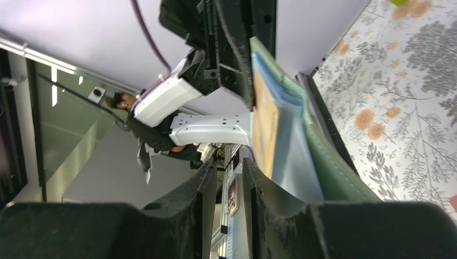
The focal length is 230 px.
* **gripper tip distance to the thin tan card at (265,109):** 42mm
